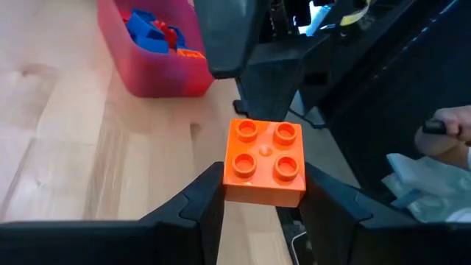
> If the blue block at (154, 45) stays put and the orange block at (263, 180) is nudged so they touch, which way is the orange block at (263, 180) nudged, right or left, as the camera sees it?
Left
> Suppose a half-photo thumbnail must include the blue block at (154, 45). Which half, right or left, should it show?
Left
